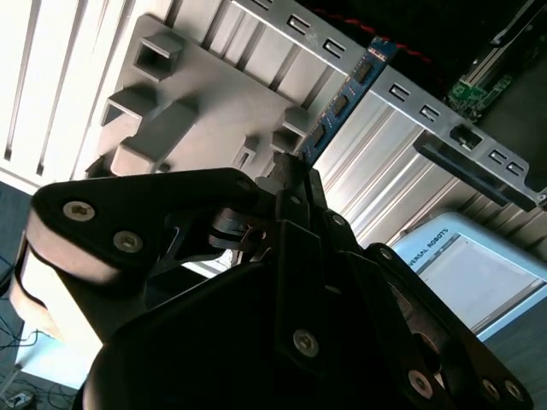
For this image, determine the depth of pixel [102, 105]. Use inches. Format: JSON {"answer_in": 14.7}
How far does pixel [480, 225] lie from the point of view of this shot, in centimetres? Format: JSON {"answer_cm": 40.2}
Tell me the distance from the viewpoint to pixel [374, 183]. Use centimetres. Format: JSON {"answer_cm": 40.7}
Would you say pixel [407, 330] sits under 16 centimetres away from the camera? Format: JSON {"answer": true}
